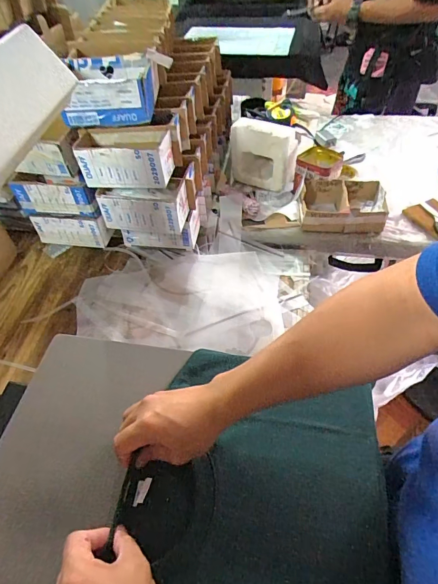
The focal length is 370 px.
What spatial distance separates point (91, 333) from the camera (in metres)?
0.701

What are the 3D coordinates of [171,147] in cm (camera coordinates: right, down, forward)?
(-8.4, -25.6, 65.0)

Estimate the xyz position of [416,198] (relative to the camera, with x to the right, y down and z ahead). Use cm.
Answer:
(56.3, -26.6, 104.5)

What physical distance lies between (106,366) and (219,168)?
0.615m

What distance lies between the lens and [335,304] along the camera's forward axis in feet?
1.139

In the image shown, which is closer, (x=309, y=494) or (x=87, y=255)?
(x=309, y=494)

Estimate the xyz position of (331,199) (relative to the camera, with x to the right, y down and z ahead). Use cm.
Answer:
(26.2, -21.5, 85.3)

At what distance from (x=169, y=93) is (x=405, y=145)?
2.218ft

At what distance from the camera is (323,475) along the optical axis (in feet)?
1.379

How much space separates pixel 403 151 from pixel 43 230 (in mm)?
958

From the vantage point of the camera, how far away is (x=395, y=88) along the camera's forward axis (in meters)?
1.183

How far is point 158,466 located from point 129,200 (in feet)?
1.471

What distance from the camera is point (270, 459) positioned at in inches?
16.93

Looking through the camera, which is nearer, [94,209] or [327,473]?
[327,473]

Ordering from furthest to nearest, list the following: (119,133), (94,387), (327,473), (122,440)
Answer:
(119,133), (94,387), (327,473), (122,440)

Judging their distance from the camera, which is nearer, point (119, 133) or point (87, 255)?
point (119, 133)

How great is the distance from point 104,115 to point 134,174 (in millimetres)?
114

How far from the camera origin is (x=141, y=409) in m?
0.390

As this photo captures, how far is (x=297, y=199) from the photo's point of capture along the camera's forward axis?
32.33 inches

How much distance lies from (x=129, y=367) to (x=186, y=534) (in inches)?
8.54

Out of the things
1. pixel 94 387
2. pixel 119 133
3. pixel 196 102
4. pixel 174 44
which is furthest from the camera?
pixel 174 44

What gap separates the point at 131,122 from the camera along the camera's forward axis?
0.647 metres

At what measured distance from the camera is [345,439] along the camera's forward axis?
0.437 m
